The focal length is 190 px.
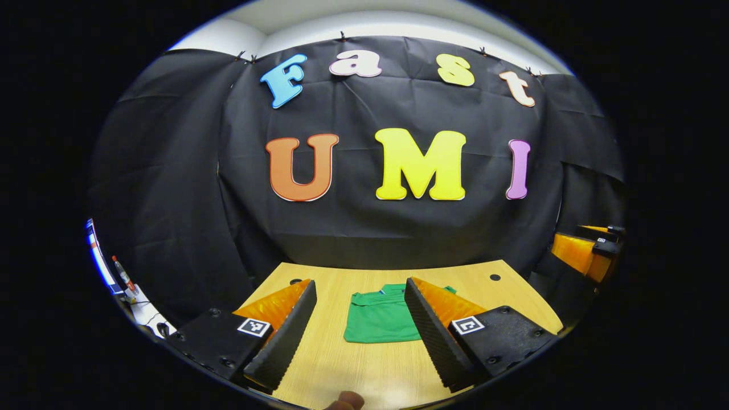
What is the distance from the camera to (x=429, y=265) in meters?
0.707

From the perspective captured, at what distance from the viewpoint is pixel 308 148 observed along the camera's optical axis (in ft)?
2.079

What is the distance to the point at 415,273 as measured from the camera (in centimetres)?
69.1

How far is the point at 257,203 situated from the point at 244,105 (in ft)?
1.686

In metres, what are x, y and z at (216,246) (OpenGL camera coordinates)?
(-0.627, -0.178, -0.578)

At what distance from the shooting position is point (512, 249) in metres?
0.645

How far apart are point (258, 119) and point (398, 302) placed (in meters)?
0.972

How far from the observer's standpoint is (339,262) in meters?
0.731

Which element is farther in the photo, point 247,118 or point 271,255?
point 271,255

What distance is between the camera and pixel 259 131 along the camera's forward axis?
61.3 cm

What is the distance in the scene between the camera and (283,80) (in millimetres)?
554

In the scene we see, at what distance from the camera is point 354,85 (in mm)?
565

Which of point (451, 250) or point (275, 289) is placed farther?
point (451, 250)

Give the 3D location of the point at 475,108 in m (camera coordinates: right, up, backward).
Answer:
(0.484, 0.495, -0.556)

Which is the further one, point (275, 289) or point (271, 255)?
point (271, 255)

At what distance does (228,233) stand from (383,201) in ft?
2.230

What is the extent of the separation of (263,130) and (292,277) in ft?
2.321

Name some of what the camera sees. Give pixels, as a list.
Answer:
- worktop (364, 364)
